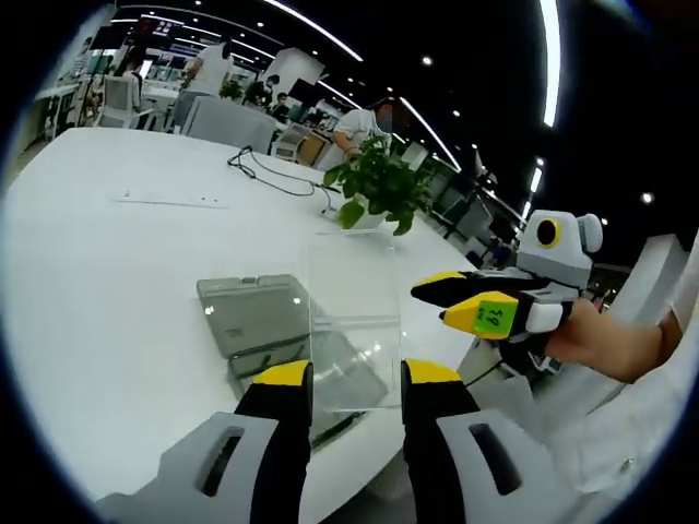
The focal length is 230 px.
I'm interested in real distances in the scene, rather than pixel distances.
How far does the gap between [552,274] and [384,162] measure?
60.1 cm

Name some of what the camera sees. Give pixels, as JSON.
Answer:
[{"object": "clear divider", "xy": [355, 317]}]

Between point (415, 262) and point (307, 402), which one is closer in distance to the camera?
point (307, 402)

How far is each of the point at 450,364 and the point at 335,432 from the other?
35.4 centimetres

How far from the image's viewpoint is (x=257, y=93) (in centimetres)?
274.8

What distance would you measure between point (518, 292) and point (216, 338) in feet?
0.908

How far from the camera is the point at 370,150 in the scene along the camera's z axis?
0.674 m

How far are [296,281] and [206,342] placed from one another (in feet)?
0.571

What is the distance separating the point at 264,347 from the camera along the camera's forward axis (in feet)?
0.734

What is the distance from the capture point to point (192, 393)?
163 millimetres

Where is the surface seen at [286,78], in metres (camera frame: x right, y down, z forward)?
(-1.537, -4.177, 3.843)

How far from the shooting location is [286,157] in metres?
2.636

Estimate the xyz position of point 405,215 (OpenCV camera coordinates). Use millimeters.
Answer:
(154, -136, 666)

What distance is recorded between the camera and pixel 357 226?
71.2cm

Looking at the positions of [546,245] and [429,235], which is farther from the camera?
[429,235]

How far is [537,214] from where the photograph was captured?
0.163 meters

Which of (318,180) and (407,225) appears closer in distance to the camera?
(407,225)

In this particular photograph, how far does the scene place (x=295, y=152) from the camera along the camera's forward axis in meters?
2.797
